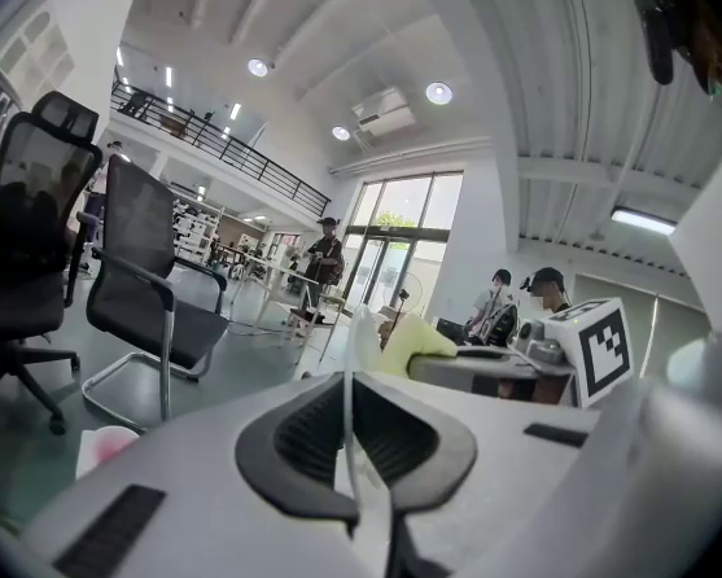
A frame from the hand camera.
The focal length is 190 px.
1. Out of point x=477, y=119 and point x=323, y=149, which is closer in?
Point x=477, y=119.
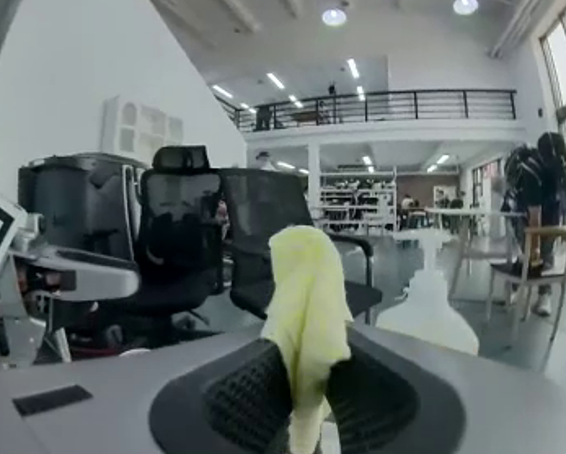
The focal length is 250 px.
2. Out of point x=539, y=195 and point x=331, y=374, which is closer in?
Point x=331, y=374.
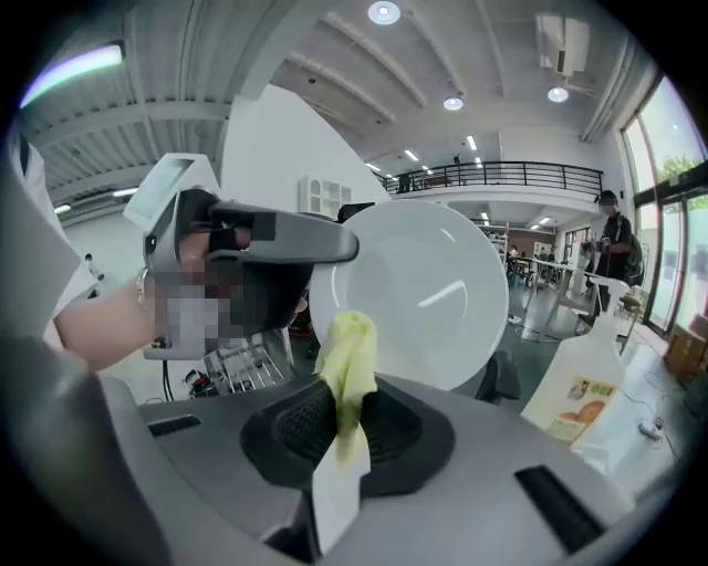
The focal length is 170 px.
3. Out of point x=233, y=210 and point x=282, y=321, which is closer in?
Point x=233, y=210.
